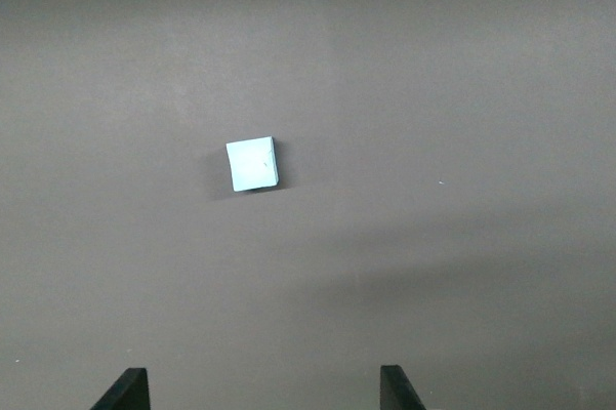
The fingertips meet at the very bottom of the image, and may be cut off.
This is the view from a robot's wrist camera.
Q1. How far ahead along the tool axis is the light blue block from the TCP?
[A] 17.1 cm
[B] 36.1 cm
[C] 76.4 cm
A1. B

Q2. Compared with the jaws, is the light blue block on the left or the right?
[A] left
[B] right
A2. A

